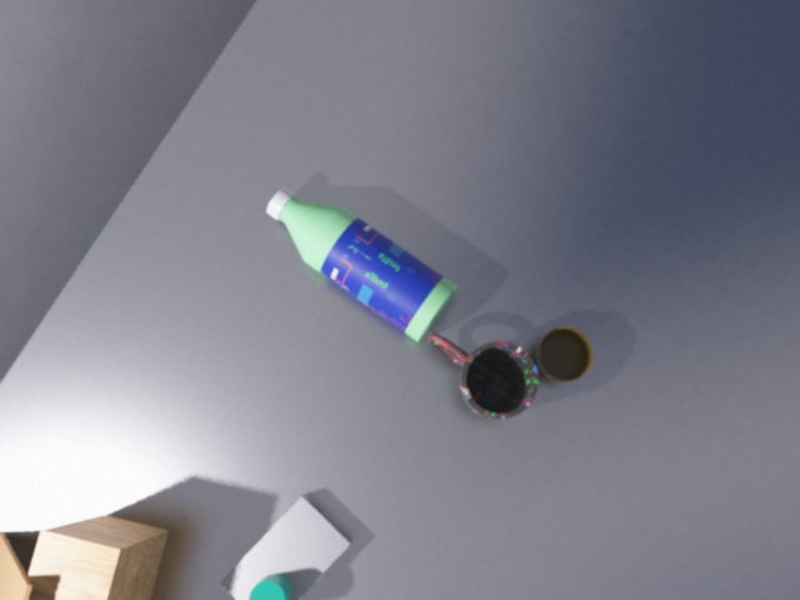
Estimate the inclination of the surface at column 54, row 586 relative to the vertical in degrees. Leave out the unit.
90
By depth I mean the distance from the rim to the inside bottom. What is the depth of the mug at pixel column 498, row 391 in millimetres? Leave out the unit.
80
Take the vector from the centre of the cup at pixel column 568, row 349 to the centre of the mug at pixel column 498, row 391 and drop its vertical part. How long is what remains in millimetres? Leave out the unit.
73
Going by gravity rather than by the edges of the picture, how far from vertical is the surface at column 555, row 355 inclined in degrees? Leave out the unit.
90
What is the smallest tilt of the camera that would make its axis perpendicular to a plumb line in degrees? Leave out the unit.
81
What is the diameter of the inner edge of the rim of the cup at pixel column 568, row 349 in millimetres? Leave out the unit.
49
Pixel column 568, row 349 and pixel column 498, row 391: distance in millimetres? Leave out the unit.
82
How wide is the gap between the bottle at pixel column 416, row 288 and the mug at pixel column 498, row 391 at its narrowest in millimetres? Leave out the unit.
6
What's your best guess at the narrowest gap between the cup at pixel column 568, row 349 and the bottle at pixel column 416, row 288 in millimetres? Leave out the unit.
97
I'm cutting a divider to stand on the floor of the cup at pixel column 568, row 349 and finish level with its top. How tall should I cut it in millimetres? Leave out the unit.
34
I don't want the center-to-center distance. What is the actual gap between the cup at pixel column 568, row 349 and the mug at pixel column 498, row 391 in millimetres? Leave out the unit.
12
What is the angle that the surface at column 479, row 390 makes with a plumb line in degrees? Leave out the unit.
90
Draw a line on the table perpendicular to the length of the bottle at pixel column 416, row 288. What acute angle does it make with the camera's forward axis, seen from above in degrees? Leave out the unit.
35
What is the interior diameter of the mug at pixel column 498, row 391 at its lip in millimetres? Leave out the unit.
62
